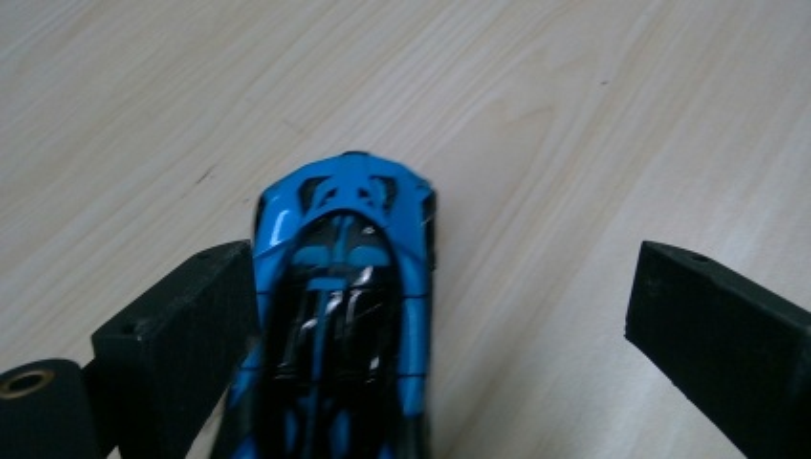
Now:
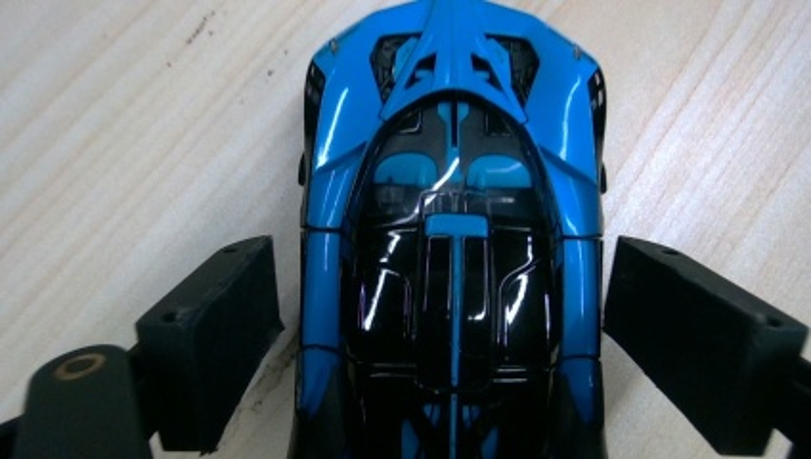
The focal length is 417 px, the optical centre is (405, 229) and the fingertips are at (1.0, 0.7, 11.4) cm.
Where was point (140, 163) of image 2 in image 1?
[155, 257]
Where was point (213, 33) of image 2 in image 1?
[213, 177]
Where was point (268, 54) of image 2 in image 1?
[247, 189]
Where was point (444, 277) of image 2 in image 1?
[312, 313]
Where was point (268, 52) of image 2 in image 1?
[247, 188]
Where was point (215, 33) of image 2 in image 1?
[215, 177]
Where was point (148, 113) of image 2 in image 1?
[165, 226]
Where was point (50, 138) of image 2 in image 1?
[100, 243]
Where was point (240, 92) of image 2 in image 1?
[226, 212]
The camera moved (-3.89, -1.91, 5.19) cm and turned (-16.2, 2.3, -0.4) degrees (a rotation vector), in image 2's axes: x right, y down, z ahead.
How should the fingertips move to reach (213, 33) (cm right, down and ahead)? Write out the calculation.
Same point in image 1: (213, 177)
Lens distortion: small
With the camera's turn undone = (213, 177) rotated by (16.2, -2.3, 0.4) degrees = (176, 45)
Parallax in x = 176 - 213 = -37 px
Pixels from centre = 176 - 405 = -229 px
Depth = (focal length * move right - pixels from centre * move ahead) / parallax = (417 * (-3.89) - (-229) * 5.19) / (-37) = (-1622.13 - (-1188.51)) / (-37) = -433.62 / (-37) = 11.7 cm
Right of the camera = (x - centre x) * depth / focal length = (213 - 405) * 11.7 / 417 = -5.4 cm
Down from the camera = (y - centre y) * depth / focal length = (33 - 229) * 11.7 / 417 = -5.5 cm
From the fingertips = (right, down, depth) - fingertips = (-5.4, -5.5, 11.7) - (1.0, 0.7, 11.4) = (-6.4, -6.2, 0.3) cm
Would closing now pinch that exact spot? no
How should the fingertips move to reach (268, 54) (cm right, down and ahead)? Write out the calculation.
Same point in image 1: (247, 189)
Lens distortion: small
With the camera's turn undone = (247, 189) rotated by (16.2, -2.3, 0.4) degrees = (216, 60)
Parallax in x = 216 - 268 = -52 px
Pixels from centre = 216 - 405 = -189 px
Depth = (focal length * move right - pixels from centre * move ahead) / parallax = (417 * (-3.89) - (-189) * 5.19) / (-52) = (-1622.13 - (-980.91)) / (-52) = -641.22 / (-52) = 12.3 cm
Right of the camera = (x - centre x) * depth / focal length = (268 - 405) * 12.3 / 417 = -4.0 cm
Down from the camera = (y - centre y) * depth / focal length = (54 - 229) * 12.3 / 417 = -5.2 cm
From the fingertips = (right, down, depth) - fingertips = (-4.0, -5.2, 12.3) - (1.0, 0.7, 11.4) = (-5.0, -5.9, 0.9) cm
Would closing now pinch that exact spot? no
